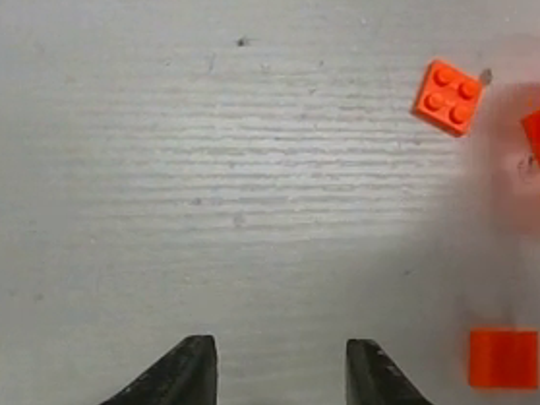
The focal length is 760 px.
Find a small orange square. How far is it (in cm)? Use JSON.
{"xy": [446, 101], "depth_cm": 20.7}
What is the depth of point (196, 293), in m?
0.184
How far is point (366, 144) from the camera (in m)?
0.202
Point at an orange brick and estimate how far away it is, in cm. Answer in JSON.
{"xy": [502, 357], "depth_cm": 20.0}
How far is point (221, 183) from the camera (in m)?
0.189
